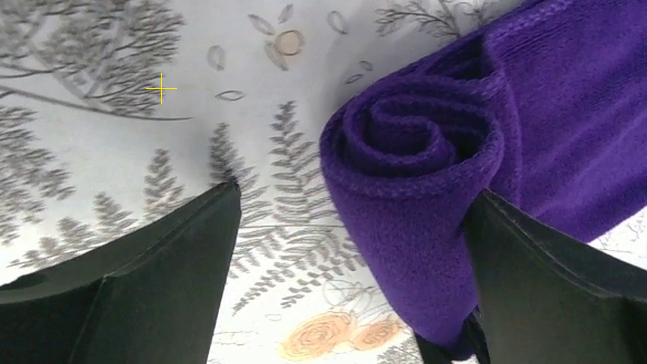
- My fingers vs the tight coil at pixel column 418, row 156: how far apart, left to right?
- The arm's lateral step to align the jaws with the tight coil at pixel column 418, row 156 is 1.9 cm right.
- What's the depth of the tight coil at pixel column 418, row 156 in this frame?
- Judging by eye, the tight coil at pixel column 418, row 156 is 13.2 cm from the camera.
